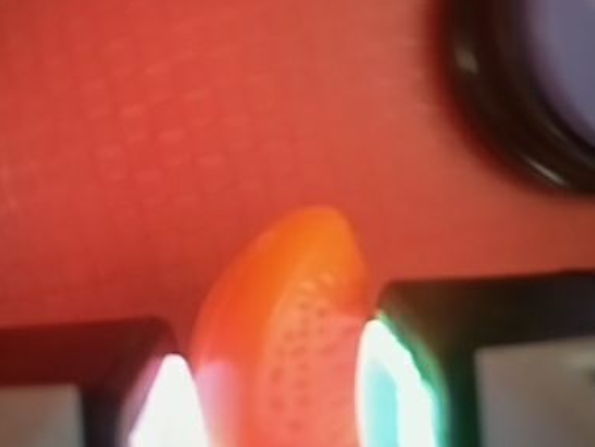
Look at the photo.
Prompt: Depth estimate for the spot at pixel 330,86, please.
[A] 7.8 centimeters
[B] 12.4 centimeters
[C] 4.9 centimeters
Response: [B]

Prompt: How far is the spot at pixel 238,7 from me, looking through this camera?
[A] 12.0 centimeters
[B] 24.0 centimeters
Response: [A]

Prompt: Does the spot at pixel 77,183 lie beyond 9 centimeters of the camera?
[A] Yes
[B] No
Response: [A]

Prompt: Depth of the spot at pixel 160,41 from the viewer?
[A] 20.7 centimeters
[B] 35.5 centimeters
[C] 12.1 centimeters
Response: [C]

Prompt: For this image, determine the depth of the spot at pixel 413,168.
[A] 12.9 centimeters
[B] 24.9 centimeters
Response: [A]

Prompt: I want to know how far the spot at pixel 16,249 is from the camera.
[A] 13.0 centimeters
[B] 20.5 centimeters
Response: [A]

Prompt: From the camera, how far is the spot at pixel 133,61?
[A] 5.6 centimeters
[B] 12.2 centimeters
Response: [B]

